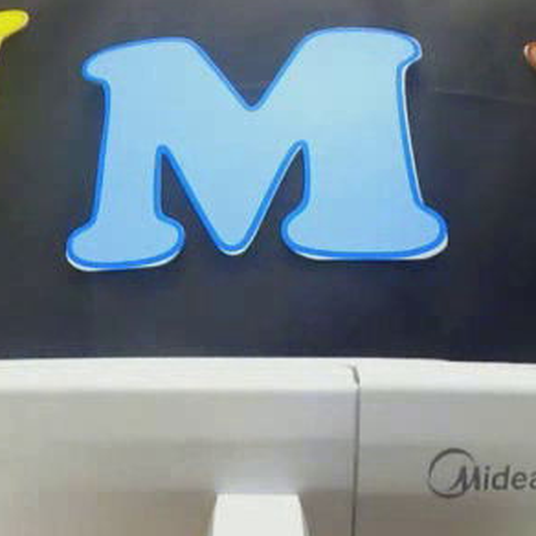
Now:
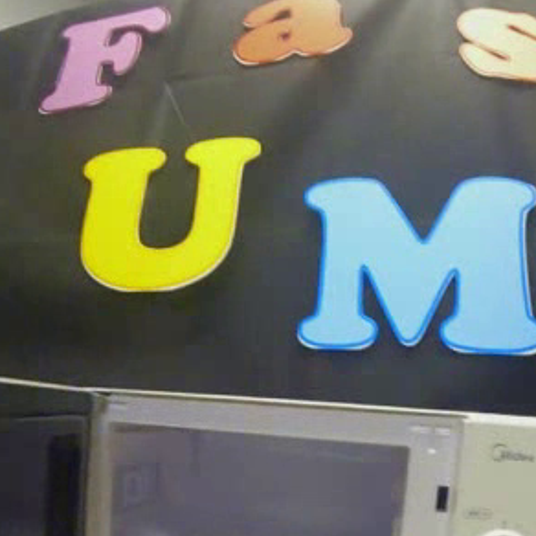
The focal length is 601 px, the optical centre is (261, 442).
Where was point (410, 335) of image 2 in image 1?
[235, 238]
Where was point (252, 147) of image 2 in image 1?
[16, 19]
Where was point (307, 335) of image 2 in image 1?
[80, 251]
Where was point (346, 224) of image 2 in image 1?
[137, 95]
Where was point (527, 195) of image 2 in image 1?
[406, 48]
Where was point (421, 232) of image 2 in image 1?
[249, 96]
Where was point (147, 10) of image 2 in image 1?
out of view
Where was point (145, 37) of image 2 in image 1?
out of view
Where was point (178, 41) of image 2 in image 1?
out of view
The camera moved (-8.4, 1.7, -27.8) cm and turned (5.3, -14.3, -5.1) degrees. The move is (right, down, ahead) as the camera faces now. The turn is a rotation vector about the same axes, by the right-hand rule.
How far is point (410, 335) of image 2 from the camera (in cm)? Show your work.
Same point in image 1: (235, 238)
Lens distortion: too large to triangulate
Depth ~ 77.5 cm
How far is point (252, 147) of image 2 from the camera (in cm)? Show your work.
Same point in image 1: (16, 19)
Lens distortion: too large to triangulate
Depth ~ 85.2 cm
